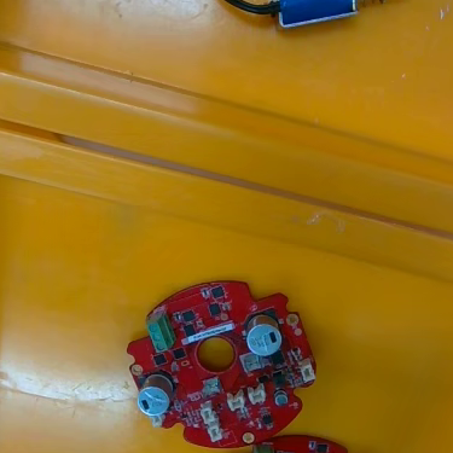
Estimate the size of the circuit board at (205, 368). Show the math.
Real span ≈ 9.2 cm
Endpoints: (136, 383), (309, 346)
Apparent span = sqrt((309 - 136)^2 + (383 - 346)^2) = 177 px
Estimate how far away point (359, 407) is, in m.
0.260
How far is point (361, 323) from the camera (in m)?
0.241
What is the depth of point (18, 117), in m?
0.150
